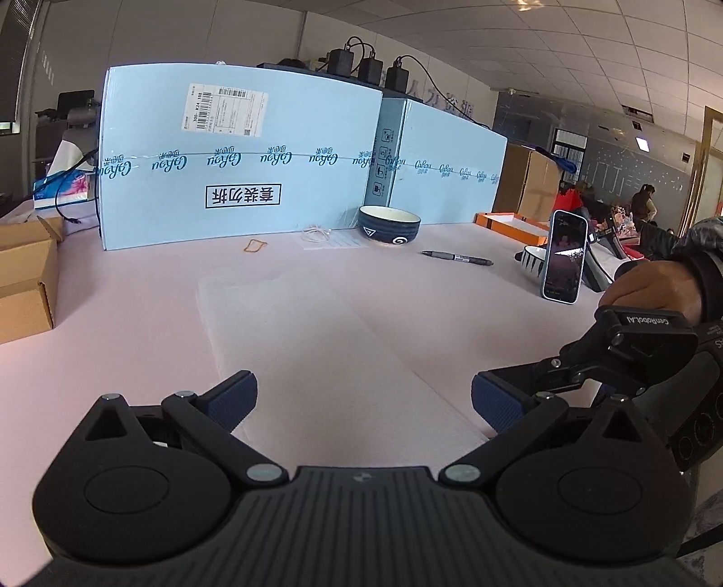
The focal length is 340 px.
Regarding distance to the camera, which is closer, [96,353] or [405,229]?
[96,353]

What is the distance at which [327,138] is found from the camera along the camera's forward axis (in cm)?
53.7

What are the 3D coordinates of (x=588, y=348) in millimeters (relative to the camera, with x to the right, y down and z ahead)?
(107, 26, 133)

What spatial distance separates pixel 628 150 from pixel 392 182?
245.27 inches

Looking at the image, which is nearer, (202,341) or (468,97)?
(202,341)

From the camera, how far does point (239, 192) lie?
49.8 centimetres

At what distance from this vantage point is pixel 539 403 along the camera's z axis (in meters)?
0.090

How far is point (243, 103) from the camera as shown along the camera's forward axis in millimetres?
429

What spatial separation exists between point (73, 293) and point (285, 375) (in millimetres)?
287

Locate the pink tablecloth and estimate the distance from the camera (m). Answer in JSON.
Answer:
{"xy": [135, 325], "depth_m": 0.269}

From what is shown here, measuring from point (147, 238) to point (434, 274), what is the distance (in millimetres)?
448

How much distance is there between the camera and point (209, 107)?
40.4cm

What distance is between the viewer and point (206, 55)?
2.917 meters

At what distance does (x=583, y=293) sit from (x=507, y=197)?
0.685 m

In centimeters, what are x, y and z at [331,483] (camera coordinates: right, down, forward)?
(-0.6, 3.5, 5.5)

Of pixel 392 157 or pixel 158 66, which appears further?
pixel 392 157

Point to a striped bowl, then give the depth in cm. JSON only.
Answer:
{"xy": [533, 262], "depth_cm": 52.7}

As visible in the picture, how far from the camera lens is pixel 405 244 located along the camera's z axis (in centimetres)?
61.7

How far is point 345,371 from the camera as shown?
27.3 centimetres
